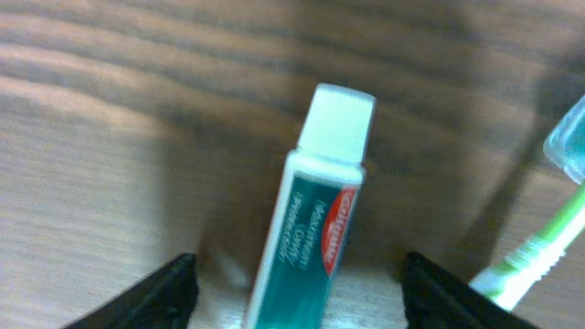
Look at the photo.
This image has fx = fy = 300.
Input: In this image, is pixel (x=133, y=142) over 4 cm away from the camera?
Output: Yep
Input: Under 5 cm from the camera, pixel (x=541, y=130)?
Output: Nope
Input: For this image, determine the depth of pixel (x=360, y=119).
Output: Approximately 7.8 cm
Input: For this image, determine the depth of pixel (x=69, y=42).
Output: Approximately 9.7 cm
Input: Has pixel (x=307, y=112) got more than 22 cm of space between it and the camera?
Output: Nope
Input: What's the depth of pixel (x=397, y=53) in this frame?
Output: Approximately 9.3 cm
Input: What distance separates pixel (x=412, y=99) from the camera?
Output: Approximately 9.4 cm
